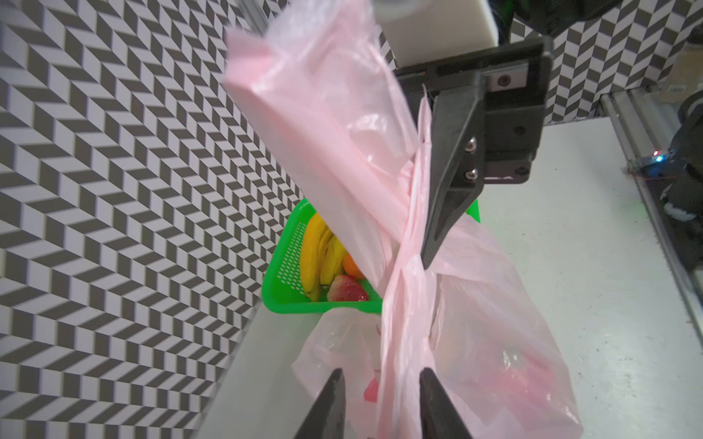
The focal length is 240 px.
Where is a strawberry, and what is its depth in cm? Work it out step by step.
Pixel: (346, 293)
Edge pixels: (329, 288), (363, 288)
Apparent span = 363 - 329 = 34 px
True span ~ 5.9 cm
Depth = focal length * true span / apparent span = 240 * 5.9 / 34 = 41.6 cm
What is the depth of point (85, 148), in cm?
34.3
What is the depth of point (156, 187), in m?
0.413
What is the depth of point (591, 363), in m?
0.307
